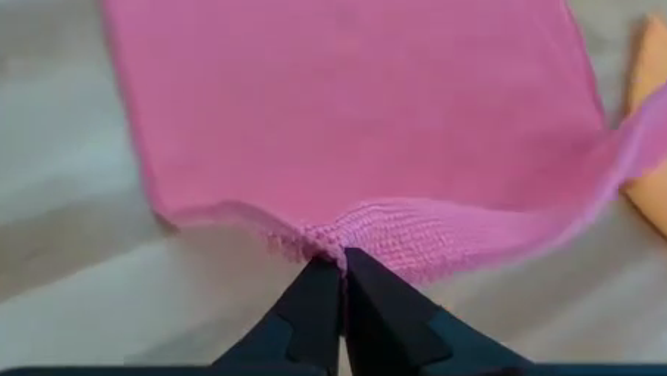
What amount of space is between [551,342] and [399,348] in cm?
25.8

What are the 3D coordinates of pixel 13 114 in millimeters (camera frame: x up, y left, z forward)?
(33, 143, 200)

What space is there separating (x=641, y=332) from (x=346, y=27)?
0.26m

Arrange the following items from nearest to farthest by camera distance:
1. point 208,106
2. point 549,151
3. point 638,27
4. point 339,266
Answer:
1. point 339,266
2. point 208,106
3. point 549,151
4. point 638,27

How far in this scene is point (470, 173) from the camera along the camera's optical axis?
0.28m

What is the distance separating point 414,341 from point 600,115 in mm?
321

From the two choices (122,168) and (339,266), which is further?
(122,168)

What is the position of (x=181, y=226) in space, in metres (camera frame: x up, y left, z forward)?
(-0.018, 0.071, 0.218)

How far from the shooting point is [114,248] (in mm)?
206

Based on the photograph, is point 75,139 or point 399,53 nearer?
point 75,139

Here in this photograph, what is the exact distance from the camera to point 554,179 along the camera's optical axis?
0.30 meters

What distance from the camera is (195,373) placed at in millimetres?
35

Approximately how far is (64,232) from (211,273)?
0.07 m

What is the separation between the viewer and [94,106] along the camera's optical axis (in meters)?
0.21

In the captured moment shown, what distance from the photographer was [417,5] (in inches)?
11.55

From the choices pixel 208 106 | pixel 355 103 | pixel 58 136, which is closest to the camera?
pixel 58 136

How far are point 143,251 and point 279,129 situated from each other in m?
0.09

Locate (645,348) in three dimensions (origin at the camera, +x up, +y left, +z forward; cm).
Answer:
(-9.9, -19.2, 31.0)

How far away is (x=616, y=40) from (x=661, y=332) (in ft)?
0.65

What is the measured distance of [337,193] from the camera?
0.25 metres

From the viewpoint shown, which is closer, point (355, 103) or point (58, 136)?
point (58, 136)

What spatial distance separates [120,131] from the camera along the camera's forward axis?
0.706 ft

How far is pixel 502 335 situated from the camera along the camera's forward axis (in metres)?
0.27
